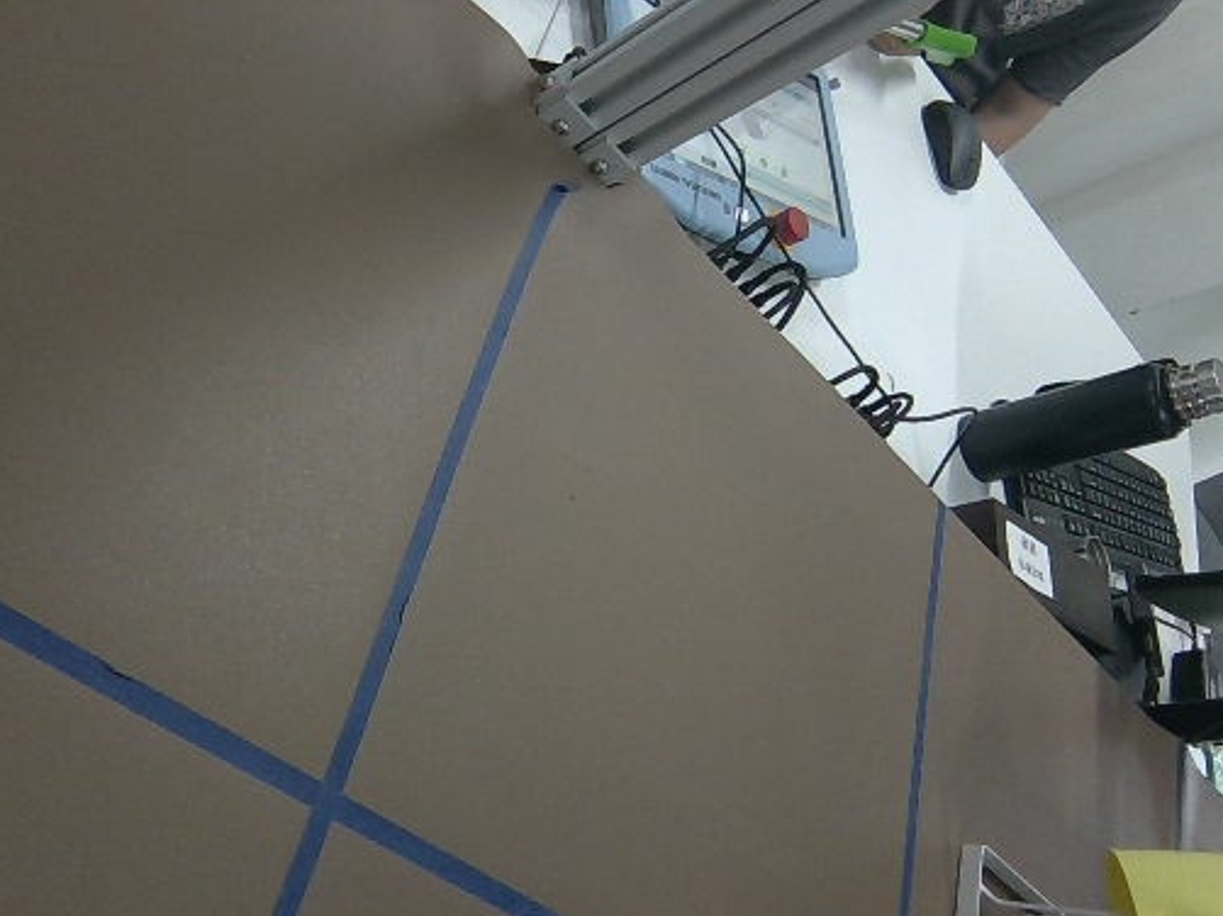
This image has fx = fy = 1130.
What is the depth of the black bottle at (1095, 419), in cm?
102.2
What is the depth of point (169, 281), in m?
0.436
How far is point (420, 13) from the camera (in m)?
0.574
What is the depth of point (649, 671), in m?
0.562
